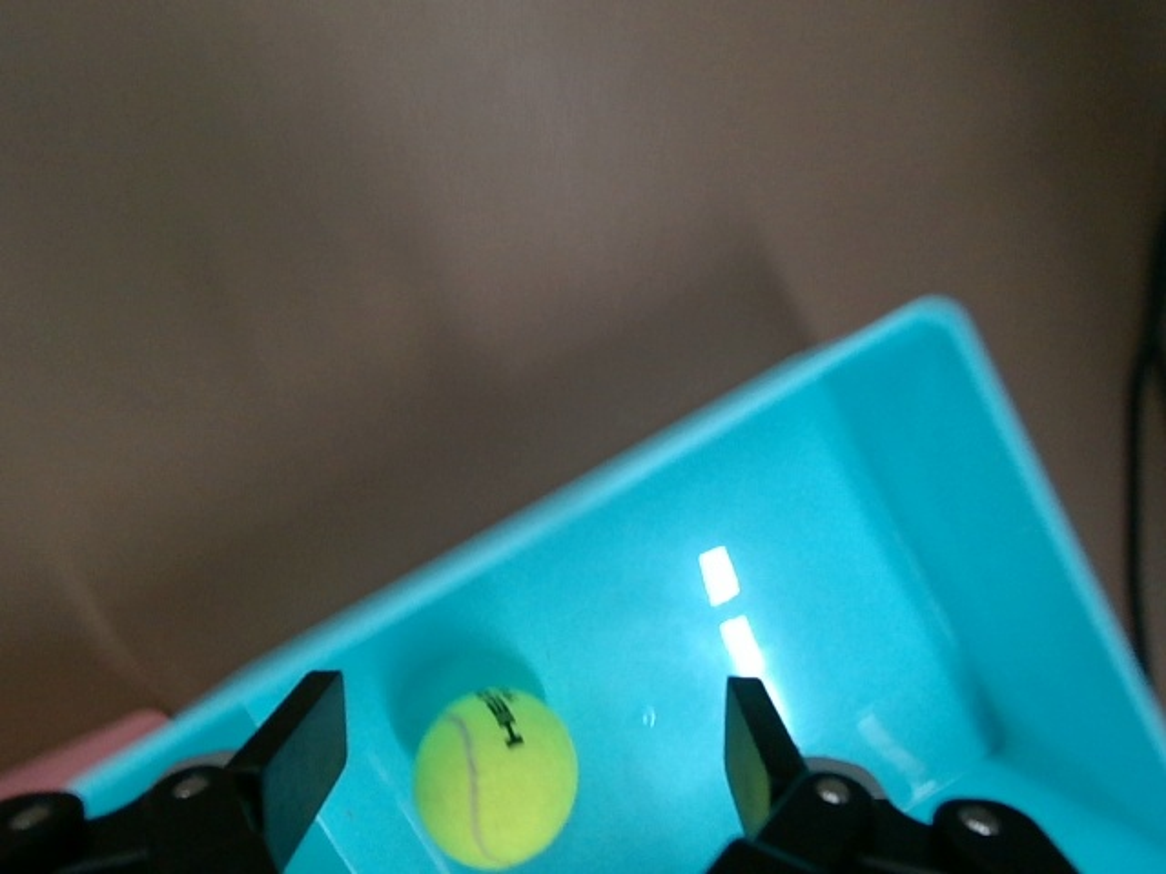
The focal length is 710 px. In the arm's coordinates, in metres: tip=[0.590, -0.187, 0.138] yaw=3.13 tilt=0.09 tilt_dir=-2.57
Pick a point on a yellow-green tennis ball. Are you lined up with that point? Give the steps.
Yellow-green tennis ball: at (496, 778)
Where the gripper would land: (534, 559)
Gap right in the image ~ -0.015 m
Gap up in the image ~ -0.065 m
Image right, in the arm's axes = (cos(yaw), sin(yaw)) = (cos(3.13), sin(3.13)) = (-1.000, 0.012)
Image up, in the arm's axes = (-sin(yaw), cos(yaw)) = (-0.012, -1.000)
Move = gap right * image right + gap up * image up = -0.015 * (-1.000, 0.012) + (-0.065) * (-0.012, -1.000) = (0.016, 0.065) m
Goal = tip + move = (0.590, -0.187) + (0.016, 0.065) = (0.606, -0.122) m
Distance to move = sqrt(0.016**2 + 0.065**2) = 0.067 m
Lined up (within 0.02 m)? 0.067 >= 0.02, so no
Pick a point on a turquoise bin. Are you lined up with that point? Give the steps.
Turquoise bin: at (844, 536)
Where the gripper would land: (534, 559)
Gap right in the image ~ 0.138 m
Gap up in the image ~ 0.006 m
Image right, in the arm's axes = (cos(yaw), sin(yaw)) = (cos(3.13), sin(3.13)) = (-1.000, 0.012)
Image up, in the arm's axes = (-sin(yaw), cos(yaw)) = (-0.012, -1.000)
Move = gap right * image right + gap up * image up = 0.138 * (-1.000, 0.012) + 0.006 * (-0.012, -1.000) = (-0.138, -0.004) m
Goal = tip + move = (0.590, -0.187) + (-0.138, -0.004) = (0.452, -0.191) m
Distance to move = sqrt((-0.138)**2 + (-0.004)**2) = 0.138 m
Lined up (within 0.02 m)? 0.138 >= 0.02, so no
